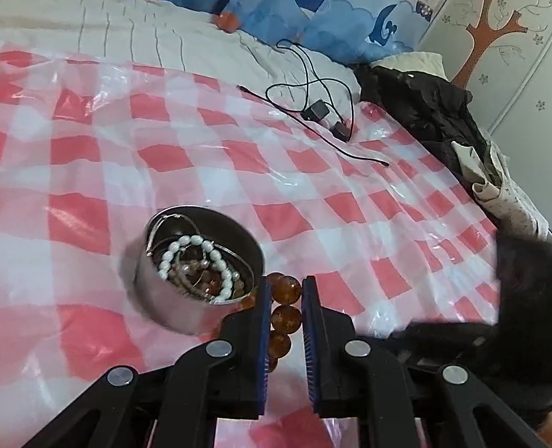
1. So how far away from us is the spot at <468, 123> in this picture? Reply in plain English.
34.0 inches, roughly.
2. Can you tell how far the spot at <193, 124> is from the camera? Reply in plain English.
Estimated at 16.8 inches.
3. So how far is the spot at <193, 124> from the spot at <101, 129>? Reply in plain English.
approx 5.2 inches
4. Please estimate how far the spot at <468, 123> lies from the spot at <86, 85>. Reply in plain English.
Somewhere around 40.5 inches.
